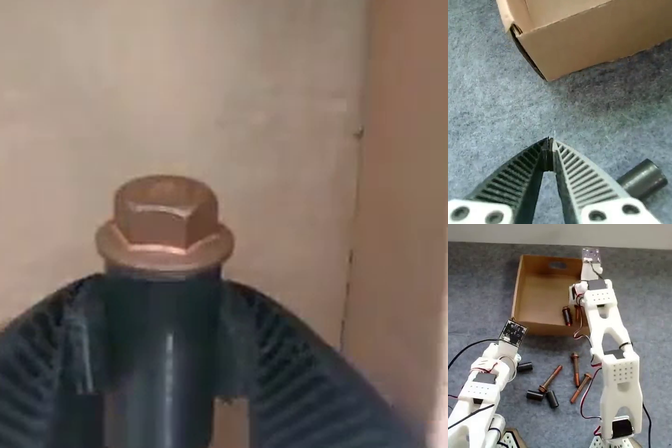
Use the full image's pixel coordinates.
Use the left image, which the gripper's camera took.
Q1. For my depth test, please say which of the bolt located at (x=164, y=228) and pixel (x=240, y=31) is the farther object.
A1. pixel (x=240, y=31)

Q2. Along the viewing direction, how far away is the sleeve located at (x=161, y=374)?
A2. approx. 12.1 cm

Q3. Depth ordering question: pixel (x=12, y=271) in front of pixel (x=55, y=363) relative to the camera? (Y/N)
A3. N

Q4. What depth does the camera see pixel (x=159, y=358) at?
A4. approx. 12.0 cm

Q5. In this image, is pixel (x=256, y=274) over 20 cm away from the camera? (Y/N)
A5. N

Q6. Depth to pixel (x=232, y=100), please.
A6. approx. 16.7 cm

